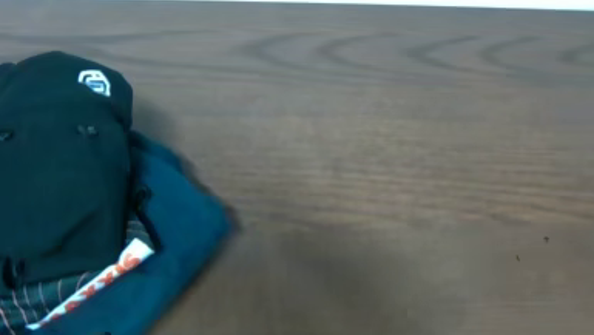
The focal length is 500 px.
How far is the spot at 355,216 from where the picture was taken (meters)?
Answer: I'd estimate 0.463 meters.
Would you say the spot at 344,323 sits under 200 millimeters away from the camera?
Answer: No.
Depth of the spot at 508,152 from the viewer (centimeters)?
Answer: It's about 50.7 centimeters away.
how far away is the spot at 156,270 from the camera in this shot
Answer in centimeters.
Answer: 36.0 centimeters or so.
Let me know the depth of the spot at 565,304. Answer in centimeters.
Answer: That's 40.2 centimeters.
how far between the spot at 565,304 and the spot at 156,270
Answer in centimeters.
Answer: approx 33.3 centimeters
